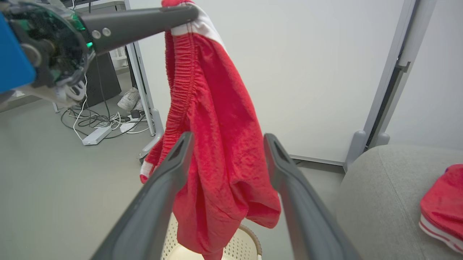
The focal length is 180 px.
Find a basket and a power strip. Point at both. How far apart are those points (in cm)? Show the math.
Basket: at (245, 245), depth ~ 44.6 cm
Power strip: at (95, 135), depth ~ 114.6 cm
Difference in the image plane ~ 96.2 cm
Depth difference = 114.6 - 44.6 = 70.0 cm
Distance = sqrt(difference in the image plane**2 + depth difference**2) = sqrt(96.2**2 + 70.0**2) = 119.0 cm
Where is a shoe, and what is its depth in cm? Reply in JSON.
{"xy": [128, 99], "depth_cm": 140.5}
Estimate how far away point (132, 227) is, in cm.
5.4
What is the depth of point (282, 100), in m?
0.704
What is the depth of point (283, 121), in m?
0.743
